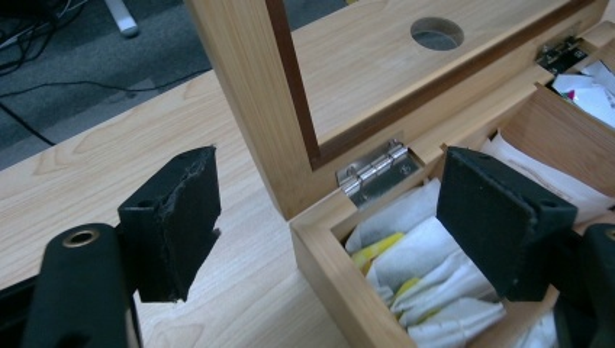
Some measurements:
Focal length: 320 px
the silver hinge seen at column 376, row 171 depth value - 14.2 centimetres
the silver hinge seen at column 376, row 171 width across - 1.8 centimetres
